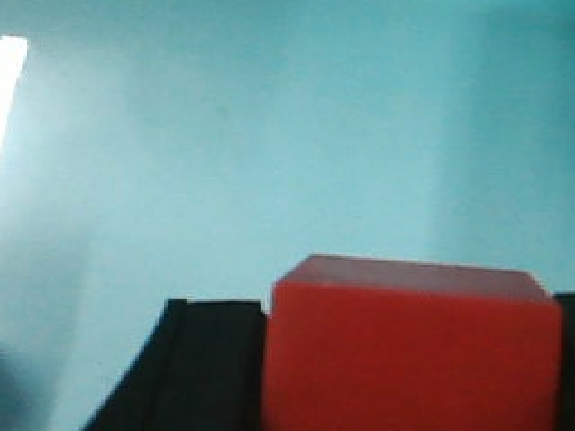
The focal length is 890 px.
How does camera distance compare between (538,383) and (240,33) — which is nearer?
(538,383)

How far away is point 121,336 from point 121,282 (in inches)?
0.51

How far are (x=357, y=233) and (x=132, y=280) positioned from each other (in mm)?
56

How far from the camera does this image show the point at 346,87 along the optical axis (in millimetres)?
228

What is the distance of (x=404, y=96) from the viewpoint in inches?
8.90

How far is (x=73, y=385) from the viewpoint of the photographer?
0.744 feet

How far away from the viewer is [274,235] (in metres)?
0.226

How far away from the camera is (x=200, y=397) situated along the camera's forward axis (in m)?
0.092

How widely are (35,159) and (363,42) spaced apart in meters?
0.088

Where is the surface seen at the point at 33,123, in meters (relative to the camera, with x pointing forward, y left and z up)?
(0.238, 0.064, 0.024)

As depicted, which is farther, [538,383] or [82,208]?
[82,208]

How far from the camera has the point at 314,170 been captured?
227mm

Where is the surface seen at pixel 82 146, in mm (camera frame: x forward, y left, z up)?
(235, 52, 18)

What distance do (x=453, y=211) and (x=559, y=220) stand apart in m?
0.027

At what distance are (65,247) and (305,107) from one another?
0.068 metres

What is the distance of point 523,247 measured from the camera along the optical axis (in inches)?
8.54

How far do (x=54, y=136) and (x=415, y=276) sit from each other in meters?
0.154

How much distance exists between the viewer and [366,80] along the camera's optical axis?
0.228 meters

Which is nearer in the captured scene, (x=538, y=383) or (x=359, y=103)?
(x=538, y=383)

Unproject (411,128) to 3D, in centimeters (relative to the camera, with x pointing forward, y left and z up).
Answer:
(22.5, -3.1, 2.2)

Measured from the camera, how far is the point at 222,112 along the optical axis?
23.2 centimetres
